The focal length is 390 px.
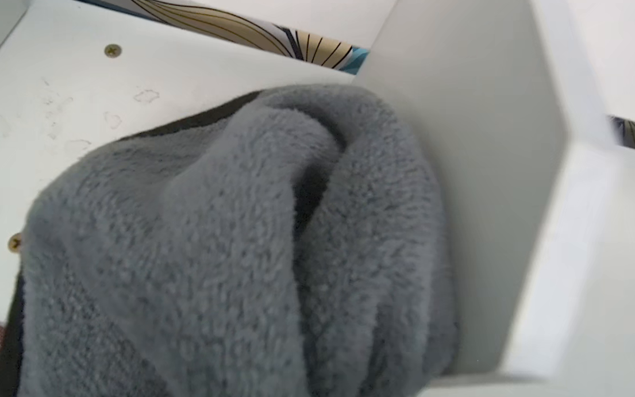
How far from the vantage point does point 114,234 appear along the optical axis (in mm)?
76

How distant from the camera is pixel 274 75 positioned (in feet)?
0.671

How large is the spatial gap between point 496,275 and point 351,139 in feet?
0.128

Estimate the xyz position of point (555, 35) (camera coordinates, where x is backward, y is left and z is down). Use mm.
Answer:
(-83, -48, -32)

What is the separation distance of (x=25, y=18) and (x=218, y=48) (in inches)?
3.79

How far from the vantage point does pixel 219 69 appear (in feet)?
0.643

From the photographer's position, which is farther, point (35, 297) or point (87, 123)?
point (87, 123)

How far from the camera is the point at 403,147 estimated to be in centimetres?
8.5

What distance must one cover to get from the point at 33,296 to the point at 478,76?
114 mm

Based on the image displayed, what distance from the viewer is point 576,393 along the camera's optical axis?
6.97 inches

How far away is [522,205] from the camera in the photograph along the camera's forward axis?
0.258 feet

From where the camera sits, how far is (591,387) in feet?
0.591

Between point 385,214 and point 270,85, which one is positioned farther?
point 270,85

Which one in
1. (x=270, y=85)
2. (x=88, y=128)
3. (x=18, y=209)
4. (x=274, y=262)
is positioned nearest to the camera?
(x=274, y=262)

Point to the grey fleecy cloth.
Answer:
(218, 255)

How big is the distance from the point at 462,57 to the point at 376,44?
80mm

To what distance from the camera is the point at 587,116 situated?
0.074m

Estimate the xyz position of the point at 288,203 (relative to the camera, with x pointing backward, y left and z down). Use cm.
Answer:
(-7.6, 0.6, 0.1)
